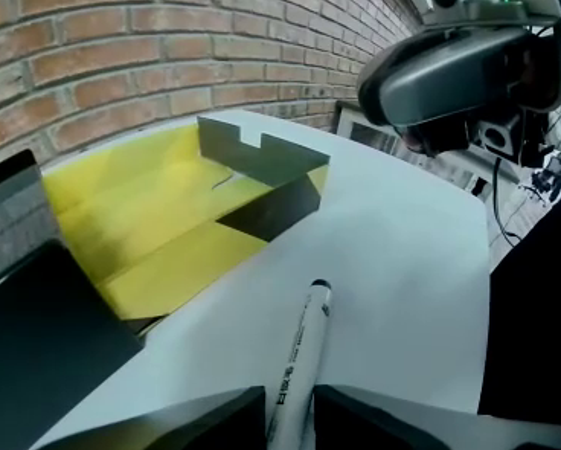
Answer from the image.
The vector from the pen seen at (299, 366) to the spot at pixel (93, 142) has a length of 0.50m.
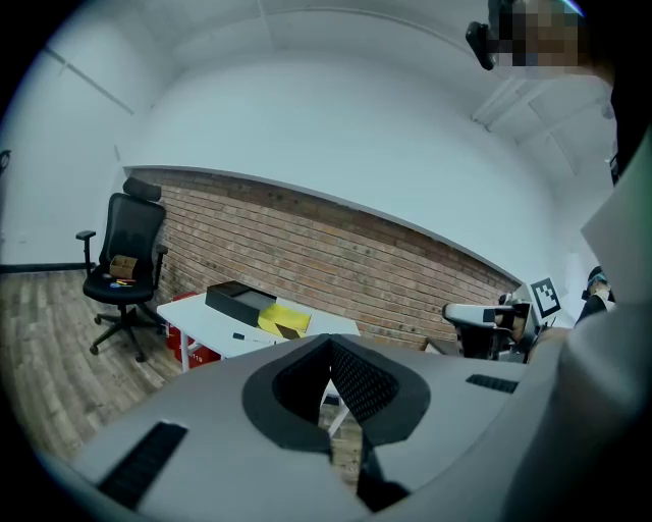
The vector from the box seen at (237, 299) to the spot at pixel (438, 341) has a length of 1.30m.
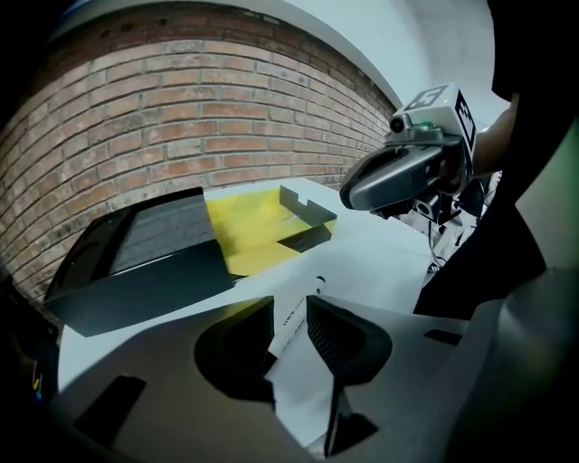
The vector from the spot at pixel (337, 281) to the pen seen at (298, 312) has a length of 0.07m.
